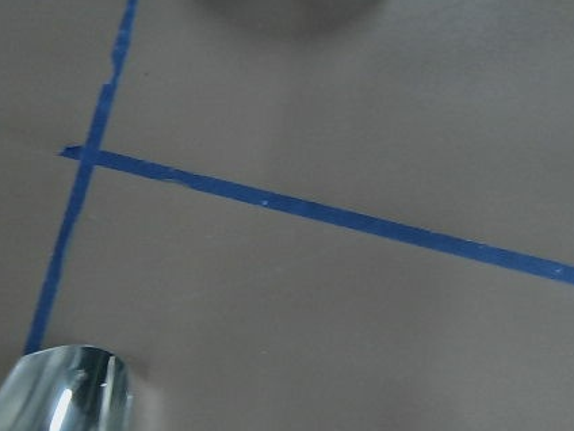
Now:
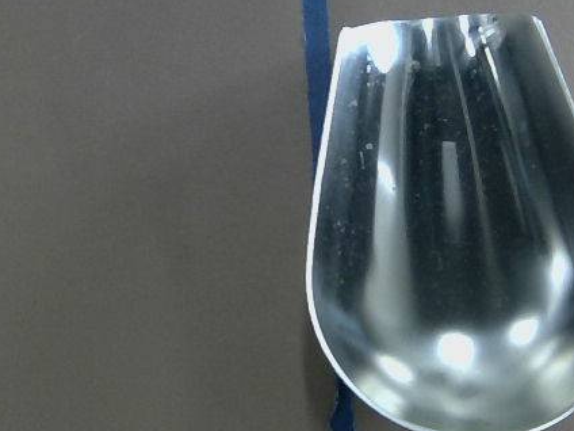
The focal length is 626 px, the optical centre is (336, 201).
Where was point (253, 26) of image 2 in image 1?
[3, 313]
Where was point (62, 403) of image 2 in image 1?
out of view
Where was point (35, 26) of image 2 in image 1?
out of view
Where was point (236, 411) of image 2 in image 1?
out of view
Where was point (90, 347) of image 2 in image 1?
out of view
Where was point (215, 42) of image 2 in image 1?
out of view
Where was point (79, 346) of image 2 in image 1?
out of view
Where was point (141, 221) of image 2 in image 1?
out of view
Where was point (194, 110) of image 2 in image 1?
out of view
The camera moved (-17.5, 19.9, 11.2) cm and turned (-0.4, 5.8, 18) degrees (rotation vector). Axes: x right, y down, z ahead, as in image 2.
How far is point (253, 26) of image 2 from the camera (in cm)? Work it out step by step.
Match in image 1: (3, 313)
Lens distortion: small
Without the rotation = (3, 313) rotated by (0.4, -5.8, -18) degrees = (-27, 428)
Shift in y = 428 − 26 = 402 px
Pixels from centre = 428 − 201 = 227 px
Depth = (focal length × move down − pixels from centre × move ahead) / shift = (626 × 19.9 − 227 × 11.2) / 402 = (12457.4 − 2542.4) / 402 = 9915 / 402 = 24.7 cm
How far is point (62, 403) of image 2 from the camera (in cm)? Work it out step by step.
Match in image 1: out of view, so can't triangulate
Depth ≈ 23.7 cm
